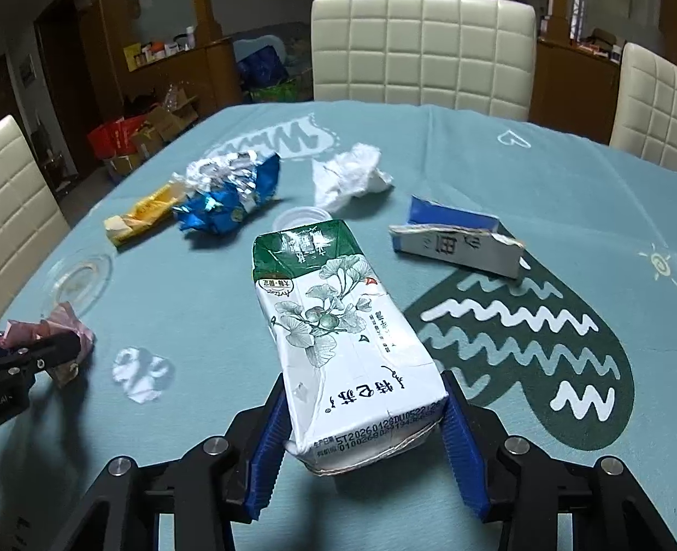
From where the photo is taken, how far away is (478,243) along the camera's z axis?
0.184 m

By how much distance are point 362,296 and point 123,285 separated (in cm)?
20.2

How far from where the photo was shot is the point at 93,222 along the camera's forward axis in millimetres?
311

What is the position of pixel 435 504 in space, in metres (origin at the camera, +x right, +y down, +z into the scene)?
(0.038, 0.093, 0.110)

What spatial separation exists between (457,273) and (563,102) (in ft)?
6.007

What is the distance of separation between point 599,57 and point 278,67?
2262 mm

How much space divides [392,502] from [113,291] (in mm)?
239

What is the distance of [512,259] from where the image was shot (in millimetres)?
178

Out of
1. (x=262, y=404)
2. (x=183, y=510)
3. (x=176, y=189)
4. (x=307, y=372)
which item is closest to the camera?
(x=183, y=510)

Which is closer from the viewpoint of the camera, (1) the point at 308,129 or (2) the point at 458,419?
(2) the point at 458,419

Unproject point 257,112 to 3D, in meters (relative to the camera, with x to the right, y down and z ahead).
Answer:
(-0.133, -0.261, 0.487)

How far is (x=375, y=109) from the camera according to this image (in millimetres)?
441

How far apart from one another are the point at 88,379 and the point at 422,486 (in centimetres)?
20.5

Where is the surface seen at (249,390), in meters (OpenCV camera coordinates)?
(-0.045, 0.056, 0.157)

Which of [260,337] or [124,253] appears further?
[124,253]

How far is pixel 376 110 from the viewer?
1.422 ft

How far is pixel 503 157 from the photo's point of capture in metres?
0.314

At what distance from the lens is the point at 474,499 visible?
0.200 feet

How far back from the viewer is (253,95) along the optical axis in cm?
227.8

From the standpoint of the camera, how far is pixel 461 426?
0.081 m

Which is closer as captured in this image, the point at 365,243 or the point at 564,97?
the point at 365,243

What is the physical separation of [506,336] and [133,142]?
8.412 ft

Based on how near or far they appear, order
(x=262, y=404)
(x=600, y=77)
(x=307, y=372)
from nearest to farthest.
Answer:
1. (x=307, y=372)
2. (x=262, y=404)
3. (x=600, y=77)
